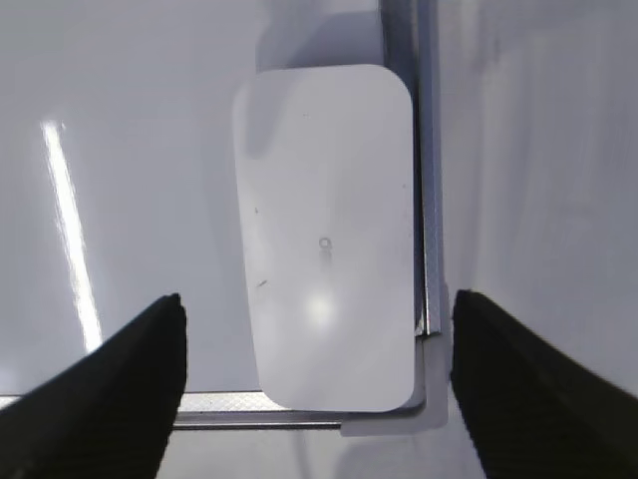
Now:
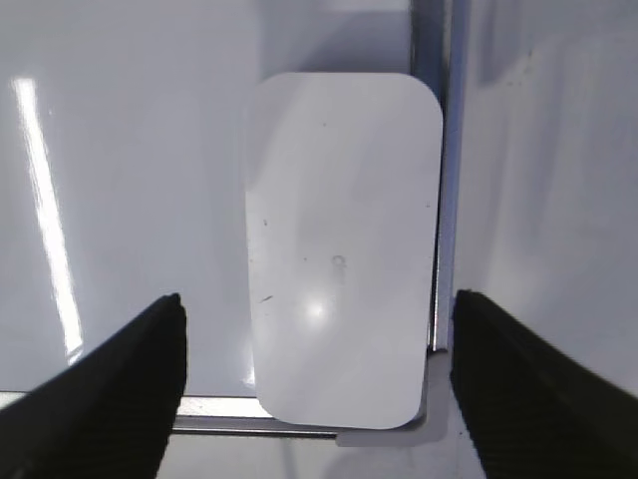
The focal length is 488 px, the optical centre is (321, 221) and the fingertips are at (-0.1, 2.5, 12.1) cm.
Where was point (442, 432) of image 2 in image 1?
[442, 417]
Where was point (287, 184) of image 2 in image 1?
[275, 172]
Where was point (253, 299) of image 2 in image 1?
[250, 287]
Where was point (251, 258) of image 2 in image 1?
[246, 246]
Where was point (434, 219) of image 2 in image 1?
[411, 198]
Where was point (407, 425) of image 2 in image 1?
[406, 410]
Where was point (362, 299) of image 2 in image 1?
[351, 283]
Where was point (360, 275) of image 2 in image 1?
[347, 259]
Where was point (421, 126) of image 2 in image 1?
[393, 112]
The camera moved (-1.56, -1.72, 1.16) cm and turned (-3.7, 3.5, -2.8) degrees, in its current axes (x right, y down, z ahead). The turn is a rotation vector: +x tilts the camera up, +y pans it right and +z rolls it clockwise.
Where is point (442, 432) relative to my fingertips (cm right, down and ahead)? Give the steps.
In image 1: (442, 417)
Lens distortion: small
Without the rotation = (442, 417) rotated by (3.7, -3.5, 2.8) degrees = (400, 384)
Shift in y = 384 - 432 = -48 px
Pixels from centre = 384 - 221 = 163 px
Depth = (focal length * move down - pixels from centre * move ahead) / shift = (488 * (-1.72) - 163 * 1.16) / (-48) = (-839.36 - 189.08) / (-48) = -1028.44 / (-48) = 21.4 cm
Right of the camera = (x - centre x) * depth / focal length = (442 - 321) * 21.4 / 488 = 5.3 cm
Down from the camera = (y - centre y) * depth / focal length = (432 - 221) * 21.4 / 488 = 9.3 cm
From the fingertips = (right, down, depth) - fingertips = (5.3, 9.3, 21.4) - (-0.1, 2.5, 12.1) = (5.4, 6.8, 9.3) cm
Between the fingers? no
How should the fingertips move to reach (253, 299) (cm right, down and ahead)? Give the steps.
In image 1: (250, 287)
Lens distortion: small
Without the rotation = (250, 287) rotated by (3.7, -3.5, 2.8) degrees = (217, 251)
Shift in y = 251 - 299 = -48 px
Pixels from centre = 251 - 221 = 30 px
Depth = (focal length * move down - pixels from centre * move ahead) / shift = (488 * (-1.72) - 30 * 1.16) / (-48) = (-839.36 - 34.8) / (-48) = -874.16 / (-48) = 18.2 cm
Right of the camera = (x - centre x) * depth / focal length = (253 - 321) * 18.2 / 488 = -2.5 cm
Down from the camera = (y - centre y) * depth / focal length = (299 - 221) * 18.2 / 488 = 2.9 cm
From the fingertips = (right, down, depth) - fingertips = (-2.5, 2.9, 18.2) - (-0.1, 2.5, 12.1) = (-2.4, 0.4, 6.1) cm
Between the fingers? no
